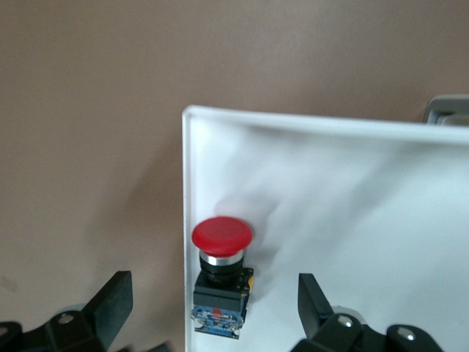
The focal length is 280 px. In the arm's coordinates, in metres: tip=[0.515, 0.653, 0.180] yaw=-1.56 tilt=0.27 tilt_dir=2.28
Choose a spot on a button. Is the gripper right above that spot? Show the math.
Button: at (221, 275)
Spot straight below the gripper: (226, 259)
Offset right in the picture ≈ -0.004 m
Offset up in the picture ≈ -0.015 m
Picture right, in the arm's axes = (cos(yaw), sin(yaw)) = (cos(-1.56), sin(-1.56)) = (0.011, -1.000)
Picture up, in the arm's axes = (-sin(yaw), cos(yaw)) = (1.000, 0.011)
Move = offset right × picture right + offset up × picture up = -0.004 × (0.011, -1.000) + (-0.015) × (1.000, 0.011) = (-0.015, 0.004) m
Target = tip + move = (0.515, 0.653) + (-0.015, 0.004) = (0.500, 0.657) m
Length of the move = √((-0.015)² + 0.004²) = 0.016 m
Lined up (within 0.02 m)? 0.016 < 0.02, so yes
